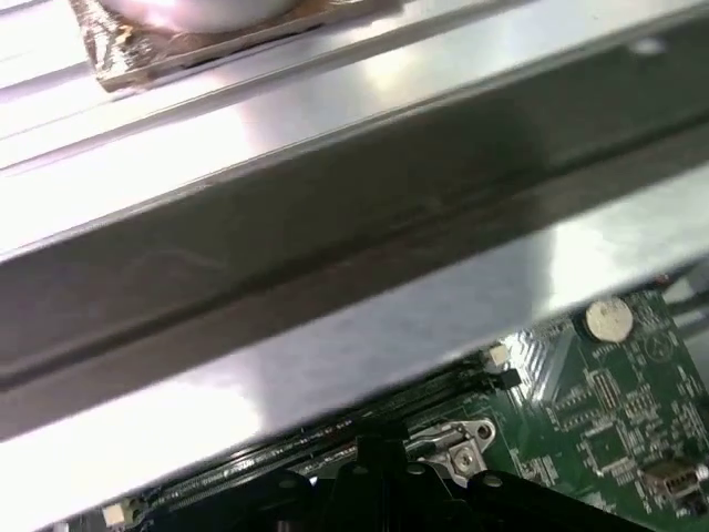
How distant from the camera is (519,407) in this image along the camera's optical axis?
0.593 feet

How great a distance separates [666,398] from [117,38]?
11.79 inches

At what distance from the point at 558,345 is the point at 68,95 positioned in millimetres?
260

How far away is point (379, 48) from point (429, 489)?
0.212m

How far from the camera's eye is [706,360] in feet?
0.662

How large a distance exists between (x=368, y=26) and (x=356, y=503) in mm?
225

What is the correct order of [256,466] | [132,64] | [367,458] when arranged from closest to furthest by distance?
[367,458] → [256,466] → [132,64]

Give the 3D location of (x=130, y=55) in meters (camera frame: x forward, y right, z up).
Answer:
(0.210, -0.109, 0.104)

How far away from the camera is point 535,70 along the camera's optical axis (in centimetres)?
23.3

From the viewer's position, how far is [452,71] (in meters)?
0.231

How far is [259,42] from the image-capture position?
0.224 meters

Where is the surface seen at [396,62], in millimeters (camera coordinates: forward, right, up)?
(230, 22, 110)

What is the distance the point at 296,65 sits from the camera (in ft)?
0.743

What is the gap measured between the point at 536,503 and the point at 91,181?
8.94 inches

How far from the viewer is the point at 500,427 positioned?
0.179 meters

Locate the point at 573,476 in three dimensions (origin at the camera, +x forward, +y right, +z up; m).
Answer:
(0.178, 0.090, -0.084)

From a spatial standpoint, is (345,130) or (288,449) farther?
(345,130)

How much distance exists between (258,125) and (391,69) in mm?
76

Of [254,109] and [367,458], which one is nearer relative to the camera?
[367,458]

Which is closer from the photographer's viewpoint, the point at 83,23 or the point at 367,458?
the point at 367,458

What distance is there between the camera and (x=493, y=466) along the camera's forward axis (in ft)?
0.579

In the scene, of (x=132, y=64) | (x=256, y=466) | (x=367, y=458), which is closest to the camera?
(x=367, y=458)

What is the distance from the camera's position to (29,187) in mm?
210
